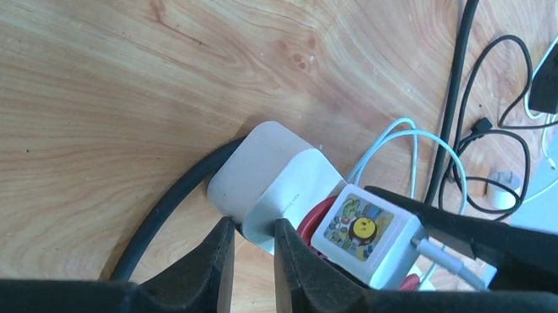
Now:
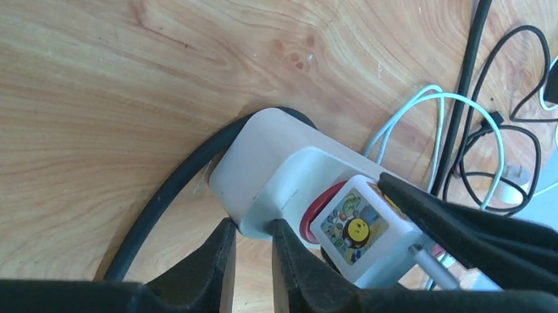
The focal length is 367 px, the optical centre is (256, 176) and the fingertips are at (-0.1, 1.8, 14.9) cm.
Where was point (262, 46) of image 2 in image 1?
[267, 46]
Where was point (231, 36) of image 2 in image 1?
[240, 36]
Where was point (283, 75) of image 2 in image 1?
[287, 74]
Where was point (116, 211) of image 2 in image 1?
[133, 201]
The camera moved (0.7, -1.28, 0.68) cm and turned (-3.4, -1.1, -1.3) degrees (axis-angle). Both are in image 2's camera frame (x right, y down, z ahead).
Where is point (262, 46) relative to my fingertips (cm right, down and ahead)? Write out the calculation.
In image 1: (267, 46)
Lens distortion: small
With the camera's turn undone = (267, 46) rotated by (3.4, 1.1, 1.3) degrees = (278, 21)
Disparity in y = 21 - 46 = -25 px
Pixels from centre = 21 - 176 = -155 px
Depth = (focal length * move down - pixels from centre * move ahead) / disparity = (367 * (-1.28) - (-155) * 0.68) / (-25) = (-469.76 - (-105.4)) / (-25) = -364.36 / (-25) = 14.6 cm
Right of the camera = (x - centre x) * depth / focal length = (262 - 256) * 14.6 / 367 = 0.2 cm
Down from the camera = (y - centre y) * depth / focal length = (46 - 176) * 14.6 / 367 = -5.2 cm
From the fingertips = (right, down, depth) - fingertips = (0.2, -5.2, 14.6) - (-0.1, 1.8, 14.9) = (0.3, -7.0, -0.3) cm
Would closing now pinch that exact spot? no
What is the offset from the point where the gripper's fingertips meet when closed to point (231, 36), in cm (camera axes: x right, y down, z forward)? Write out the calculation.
In image 1: (240, 36)
Lens distortion: small
With the camera's turn undone = (240, 36) rotated by (3.4, 1.1, 1.3) degrees = (250, 10)
Disparity in y = 10 - 36 = -26 px
Pixels from centre = 10 - 176 = -166 px
Depth = (focal length * move down - pixels from centre * move ahead) / disparity = (367 * (-1.28) - (-166) * 0.68) / (-26) = (-469.76 - (-112.88)) / (-26) = -356.88 / (-26) = 13.7 cm
Right of the camera = (x - centre x) * depth / focal length = (231 - 256) * 13.7 / 367 = -0.9 cm
Down from the camera = (y - centre y) * depth / focal length = (36 - 176) * 13.7 / 367 = -5.2 cm
From the fingertips = (right, down, depth) - fingertips = (-0.9, -5.2, 13.7) - (-0.1, 1.8, 14.9) = (-0.8, -7.0, -1.2) cm
Would closing now pinch that exact spot? no
